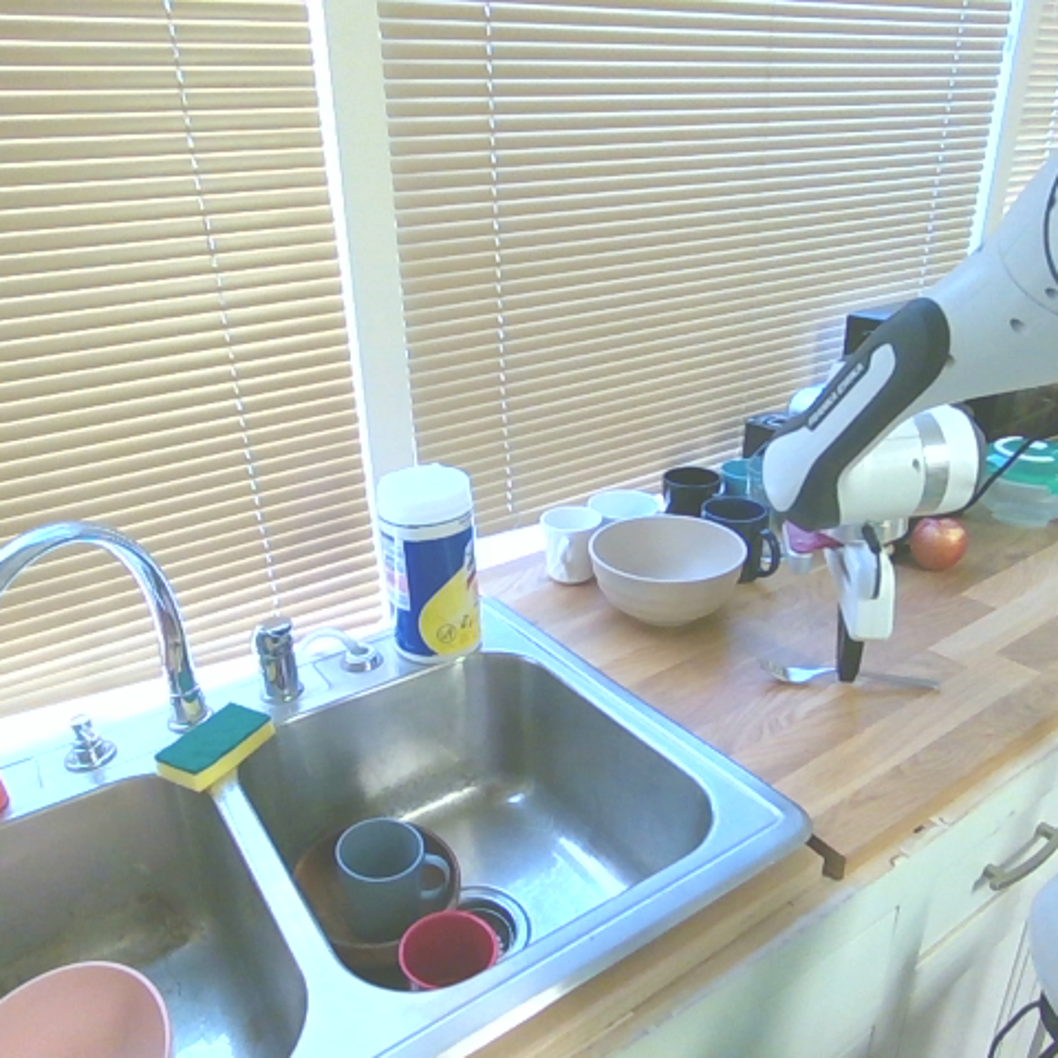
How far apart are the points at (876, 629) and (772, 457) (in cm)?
20.3
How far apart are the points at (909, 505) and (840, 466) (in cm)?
9.5
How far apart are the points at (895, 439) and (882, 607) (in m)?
0.171
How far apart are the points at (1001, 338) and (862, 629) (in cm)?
34.5
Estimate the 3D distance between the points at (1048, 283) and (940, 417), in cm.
23.5
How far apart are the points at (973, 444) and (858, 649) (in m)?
0.276
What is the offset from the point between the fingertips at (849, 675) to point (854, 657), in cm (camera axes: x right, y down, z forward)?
-0.6, -2.3, -2.5
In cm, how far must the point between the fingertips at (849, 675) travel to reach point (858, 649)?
4.6
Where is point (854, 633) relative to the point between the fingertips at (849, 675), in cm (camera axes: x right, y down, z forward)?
-5.0, -6.0, -12.5
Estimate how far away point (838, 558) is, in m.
0.893
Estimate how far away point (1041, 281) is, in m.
0.500
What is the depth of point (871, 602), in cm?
79.8
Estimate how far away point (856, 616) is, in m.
0.806
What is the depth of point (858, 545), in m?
0.837
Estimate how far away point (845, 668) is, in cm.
92.2
